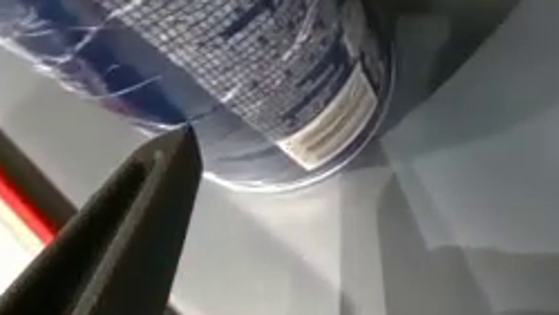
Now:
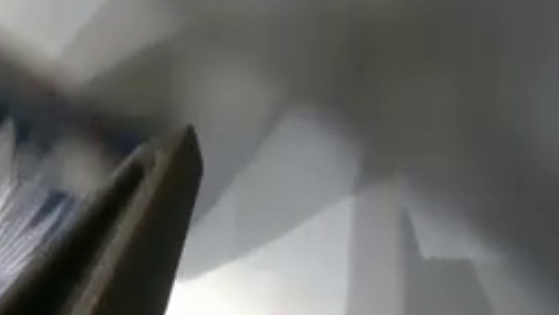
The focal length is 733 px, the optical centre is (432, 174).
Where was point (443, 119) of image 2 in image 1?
out of view
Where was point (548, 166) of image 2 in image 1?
out of view
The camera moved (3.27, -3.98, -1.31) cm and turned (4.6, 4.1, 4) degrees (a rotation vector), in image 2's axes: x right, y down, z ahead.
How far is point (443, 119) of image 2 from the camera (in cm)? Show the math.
In image 1: out of view, so can't triangulate
Estimated depth: about 24.8 cm
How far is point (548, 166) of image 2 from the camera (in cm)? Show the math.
In image 1: out of view, so can't triangulate
Estimated depth: about 24.3 cm
